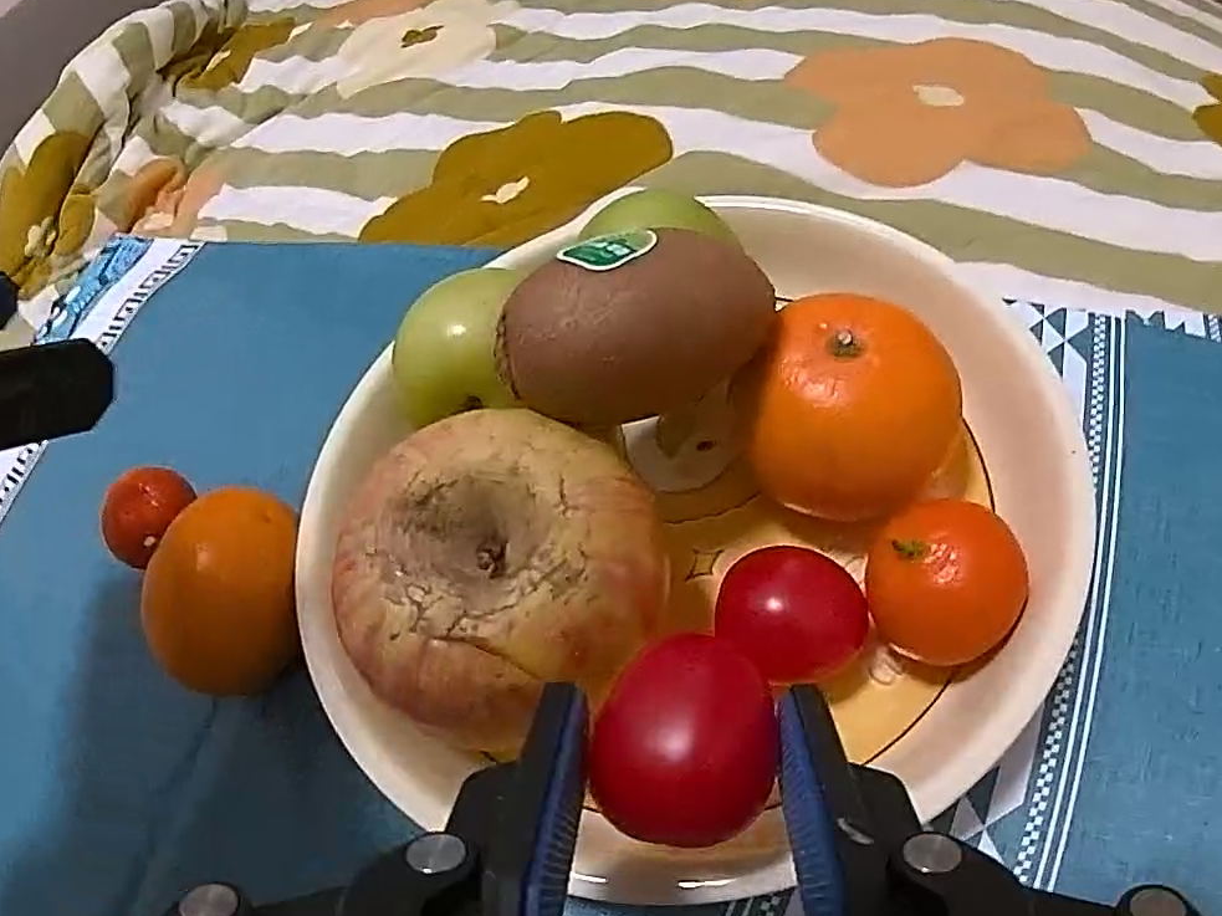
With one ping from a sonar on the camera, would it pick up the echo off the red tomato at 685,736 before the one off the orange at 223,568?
yes
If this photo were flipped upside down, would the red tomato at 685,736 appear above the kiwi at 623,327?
yes
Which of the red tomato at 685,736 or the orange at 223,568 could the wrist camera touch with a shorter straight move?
the red tomato
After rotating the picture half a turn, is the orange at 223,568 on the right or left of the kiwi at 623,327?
right
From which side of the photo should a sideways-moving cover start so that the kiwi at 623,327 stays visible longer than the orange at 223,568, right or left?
left
